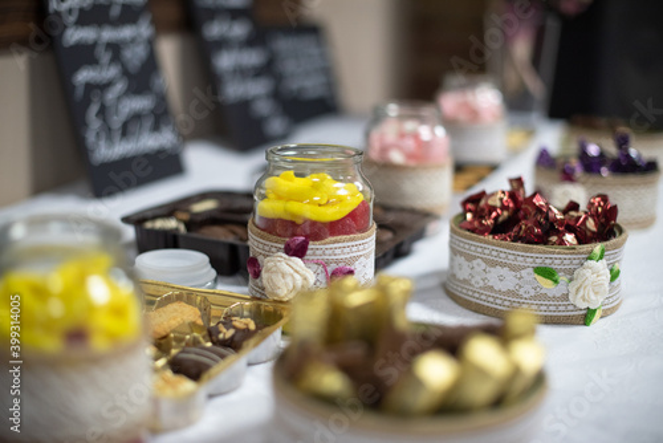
Report the depth value at the jar of layered dessert at (310,220). Answer in millimeters. Answer: 985 mm.
Quick one: is the jar of layered dessert at (310,220) under 60 mm wide? (yes/no) Answer: No
From this photo, how wide is the marshmallow in glass jar at (409,157)? Answer in millimeters. Answer: Roughly 104 mm.
Let me know the length of the bowl of sweets at (536,256). Answer in millimeters. Answer: About 157 mm, I think.
